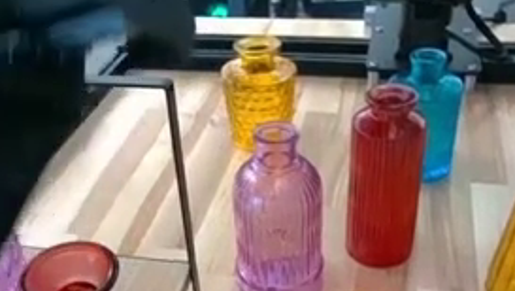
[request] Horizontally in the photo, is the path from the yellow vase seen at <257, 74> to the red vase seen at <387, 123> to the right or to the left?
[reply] Right
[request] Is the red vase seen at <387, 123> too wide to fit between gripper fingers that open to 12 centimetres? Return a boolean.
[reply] False
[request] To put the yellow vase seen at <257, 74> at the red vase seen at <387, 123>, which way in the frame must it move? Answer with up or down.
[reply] Down
